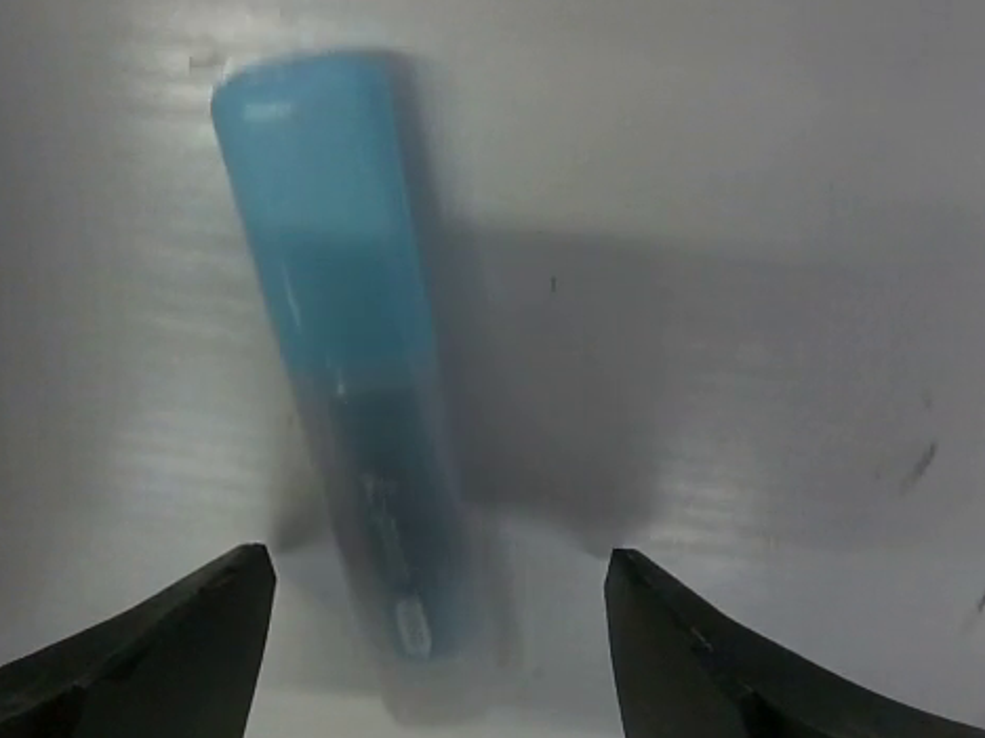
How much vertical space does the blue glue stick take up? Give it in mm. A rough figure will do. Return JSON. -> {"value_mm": 16}
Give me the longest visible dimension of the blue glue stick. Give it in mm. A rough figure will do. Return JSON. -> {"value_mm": 100}
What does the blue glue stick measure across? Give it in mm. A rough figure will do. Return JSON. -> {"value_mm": 22}
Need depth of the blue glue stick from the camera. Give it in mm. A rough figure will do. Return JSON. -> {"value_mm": 107}
